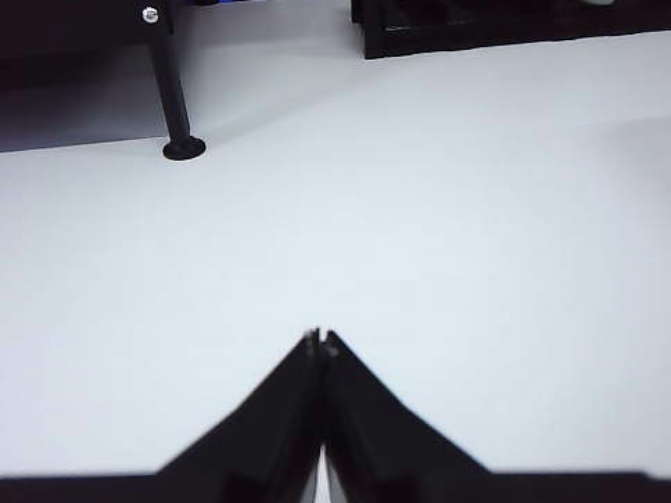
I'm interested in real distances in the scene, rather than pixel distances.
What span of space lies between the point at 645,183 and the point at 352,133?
0.180 meters

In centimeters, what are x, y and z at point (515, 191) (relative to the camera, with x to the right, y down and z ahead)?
(10.1, -3.4, 35.7)

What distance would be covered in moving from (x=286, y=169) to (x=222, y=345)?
151 millimetres

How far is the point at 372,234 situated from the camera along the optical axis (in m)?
0.334

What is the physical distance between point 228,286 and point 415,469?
0.772 ft

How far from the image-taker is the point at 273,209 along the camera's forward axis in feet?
1.173

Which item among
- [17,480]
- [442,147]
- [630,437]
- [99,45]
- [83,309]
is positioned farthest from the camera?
[442,147]

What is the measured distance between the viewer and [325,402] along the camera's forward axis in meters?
0.109

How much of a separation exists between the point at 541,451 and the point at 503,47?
1.300 feet

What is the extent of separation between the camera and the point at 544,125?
418 millimetres

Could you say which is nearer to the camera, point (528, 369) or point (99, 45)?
point (528, 369)

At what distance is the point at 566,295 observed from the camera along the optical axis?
288 mm

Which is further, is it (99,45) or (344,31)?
(344,31)

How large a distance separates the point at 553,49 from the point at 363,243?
30.4cm

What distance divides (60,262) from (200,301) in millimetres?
87

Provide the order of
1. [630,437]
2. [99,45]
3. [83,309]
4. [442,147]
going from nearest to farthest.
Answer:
1. [630,437]
2. [83,309]
3. [99,45]
4. [442,147]

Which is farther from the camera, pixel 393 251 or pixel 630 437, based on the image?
pixel 393 251

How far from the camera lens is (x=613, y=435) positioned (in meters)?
0.231

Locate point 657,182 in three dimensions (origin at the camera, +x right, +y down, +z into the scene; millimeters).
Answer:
(180, -39, 356)

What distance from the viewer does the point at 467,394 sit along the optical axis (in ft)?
0.816

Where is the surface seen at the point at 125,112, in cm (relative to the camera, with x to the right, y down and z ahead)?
(-16.0, -10.6, 47.2)

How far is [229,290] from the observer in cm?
30.4

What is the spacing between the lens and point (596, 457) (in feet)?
0.738
